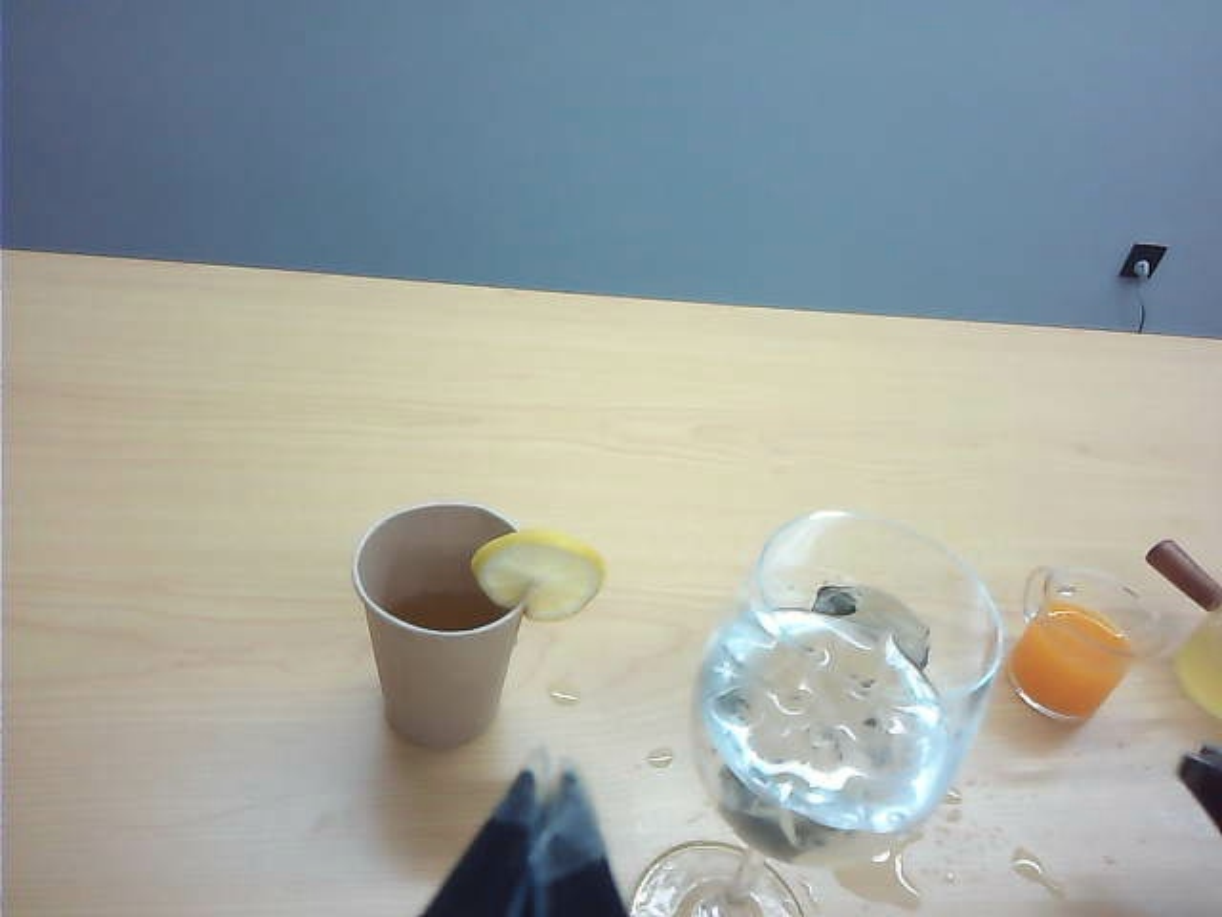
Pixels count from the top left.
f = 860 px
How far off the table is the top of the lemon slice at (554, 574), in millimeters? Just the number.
117
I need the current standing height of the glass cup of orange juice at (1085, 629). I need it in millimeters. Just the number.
50
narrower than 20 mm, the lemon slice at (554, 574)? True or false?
False
